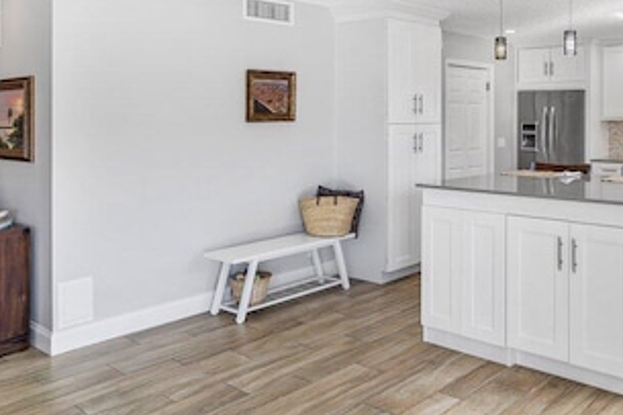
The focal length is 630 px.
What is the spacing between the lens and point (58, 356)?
4238 mm

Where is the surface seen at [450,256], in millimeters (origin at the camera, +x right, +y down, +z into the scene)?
(856, 295, 3834)

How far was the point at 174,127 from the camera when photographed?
4595mm

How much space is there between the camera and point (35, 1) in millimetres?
4138

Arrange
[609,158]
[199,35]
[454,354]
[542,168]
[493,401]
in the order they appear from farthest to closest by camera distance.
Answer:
[609,158]
[542,168]
[199,35]
[454,354]
[493,401]

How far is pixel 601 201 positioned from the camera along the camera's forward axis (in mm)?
3050

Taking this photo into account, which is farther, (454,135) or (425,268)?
(454,135)

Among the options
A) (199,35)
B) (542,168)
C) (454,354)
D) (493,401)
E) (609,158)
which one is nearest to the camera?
(493,401)

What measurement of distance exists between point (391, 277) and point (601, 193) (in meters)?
2.52

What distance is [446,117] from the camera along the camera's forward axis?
6.41 m

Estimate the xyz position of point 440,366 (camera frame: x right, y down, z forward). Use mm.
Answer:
(753, 902, 3689)

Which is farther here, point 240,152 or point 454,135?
point 454,135

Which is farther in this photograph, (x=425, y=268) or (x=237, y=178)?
(x=237, y=178)

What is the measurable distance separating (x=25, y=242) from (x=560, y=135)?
5.75 m

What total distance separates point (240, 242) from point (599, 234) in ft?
9.29

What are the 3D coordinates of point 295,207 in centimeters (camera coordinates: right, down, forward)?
(-11, -2, 544)

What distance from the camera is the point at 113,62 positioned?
4.27 meters

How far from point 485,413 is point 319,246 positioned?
7.51 feet

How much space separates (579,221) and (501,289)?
25.2 inches

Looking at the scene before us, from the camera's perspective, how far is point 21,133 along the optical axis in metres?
4.32

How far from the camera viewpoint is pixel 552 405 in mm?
3122

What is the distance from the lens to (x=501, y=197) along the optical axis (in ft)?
11.4

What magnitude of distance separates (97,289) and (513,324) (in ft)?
8.61
